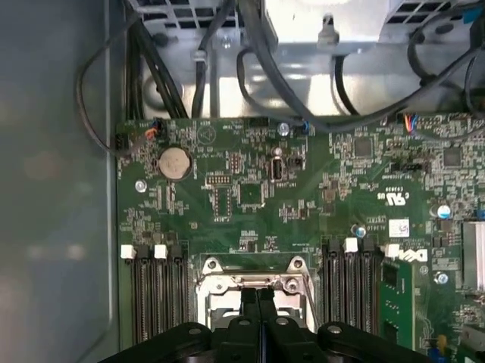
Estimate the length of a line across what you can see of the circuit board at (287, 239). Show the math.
Physical size ≈ 22.4 cm
Edges: (118, 239), (461, 239)
Apparent size = 461 - 118 = 343 px
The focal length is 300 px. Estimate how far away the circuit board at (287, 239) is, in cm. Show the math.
Depth = focal length · physical size / apparent size = 300 · 22.4 / 343 = 19.6 cm
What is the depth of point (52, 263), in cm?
13.4
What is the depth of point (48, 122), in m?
0.13
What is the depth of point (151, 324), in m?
0.20
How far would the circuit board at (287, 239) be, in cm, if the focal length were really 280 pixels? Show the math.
Depth = focal length · physical size / apparent size = 280 · 22.4 / 343 = 18.3 cm
